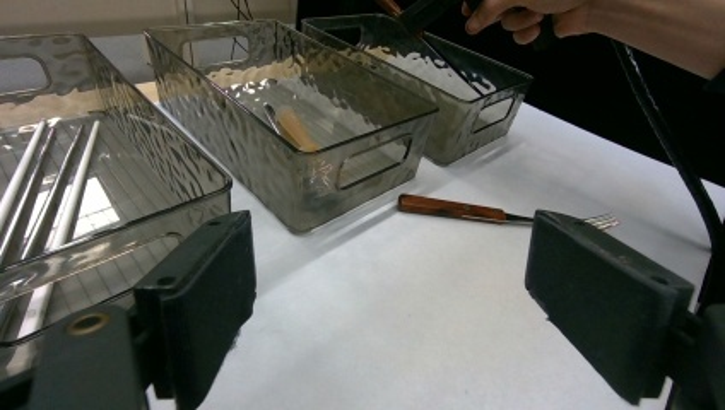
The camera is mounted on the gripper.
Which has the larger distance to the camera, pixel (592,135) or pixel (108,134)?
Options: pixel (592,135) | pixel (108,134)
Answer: pixel (592,135)
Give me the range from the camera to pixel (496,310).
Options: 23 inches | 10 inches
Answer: 10 inches
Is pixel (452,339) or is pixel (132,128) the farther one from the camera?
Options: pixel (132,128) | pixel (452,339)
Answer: pixel (132,128)
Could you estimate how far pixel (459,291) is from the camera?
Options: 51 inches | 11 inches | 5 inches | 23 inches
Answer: 11 inches
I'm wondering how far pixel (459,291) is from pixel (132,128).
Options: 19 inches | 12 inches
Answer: 12 inches
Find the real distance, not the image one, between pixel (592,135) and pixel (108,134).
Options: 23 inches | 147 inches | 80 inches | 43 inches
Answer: 23 inches
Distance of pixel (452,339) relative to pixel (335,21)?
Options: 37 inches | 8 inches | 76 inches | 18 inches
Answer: 18 inches
